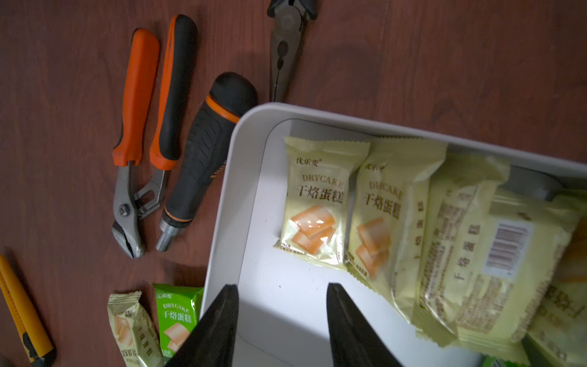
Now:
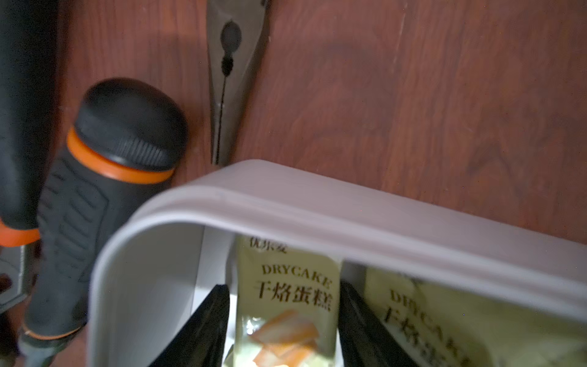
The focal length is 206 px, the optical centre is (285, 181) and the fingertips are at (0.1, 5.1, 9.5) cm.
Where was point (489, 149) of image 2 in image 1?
[446, 103]
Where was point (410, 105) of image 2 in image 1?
[390, 78]
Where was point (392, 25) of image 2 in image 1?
[376, 33]
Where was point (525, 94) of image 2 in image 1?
[467, 68]
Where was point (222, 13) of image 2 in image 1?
[278, 37]
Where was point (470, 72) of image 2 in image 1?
[428, 56]
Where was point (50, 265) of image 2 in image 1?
[186, 170]
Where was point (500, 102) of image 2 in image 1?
[451, 74]
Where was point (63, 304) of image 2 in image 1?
[187, 197]
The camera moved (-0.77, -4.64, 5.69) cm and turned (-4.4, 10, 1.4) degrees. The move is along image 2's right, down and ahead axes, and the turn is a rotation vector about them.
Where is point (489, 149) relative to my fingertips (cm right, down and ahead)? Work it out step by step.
In image 1: (446, 103)
Lens distortion: small
Without the rotation = (446, 103) rotated by (4.4, -10, -1.4) degrees = (397, 91)
Disparity in x = 397 - 489 = -92 px
Pixels from centre = 397 - 285 = 112 px
Depth = (focal length * move right - pixels from centre * move ahead) / disparity = (206 * (-0.77) - 112 * 5.69) / (-92) = (-158.62 - 637.28) / (-92) = -795.9 / (-92) = 8.7 cm
Right of the camera = (x - centre x) * depth / focal length = (489 - 285) * 8.7 / 206 = 8.6 cm
Down from the camera = (y - centre y) * depth / focal length = (149 - 181) * 8.7 / 206 = -1.4 cm
From the fingertips = (right, down, depth) - fingertips = (8.6, -1.4, 8.7) - (0.1, 5.1, 9.5) = (8.5, -6.5, -0.8) cm
Between the fingers? no
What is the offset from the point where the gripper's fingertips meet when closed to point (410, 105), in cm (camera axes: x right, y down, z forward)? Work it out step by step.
In image 1: (390, 78)
Lens distortion: small
Without the rotation = (390, 78) rotated by (4.4, -10, -1.4) degrees = (349, 63)
Disparity in x = 349 - 410 = -61 px
Pixels from centre = 349 - 285 = 64 px
Depth = (focal length * move right - pixels from centre * move ahead) / disparity = (206 * (-0.77) - 64 * 5.69) / (-61) = (-158.62 - 364.16) / (-61) = -522.78 / (-61) = 8.6 cm
Right of the camera ≈ 5.2 cm
Down from the camera ≈ -3.0 cm
From the fingertips = (right, down, depth) - fingertips = (5.2, -3.0, 8.6) - (0.1, 5.1, 9.5) = (5.1, -8.1, -0.9) cm
Between the fingers? no
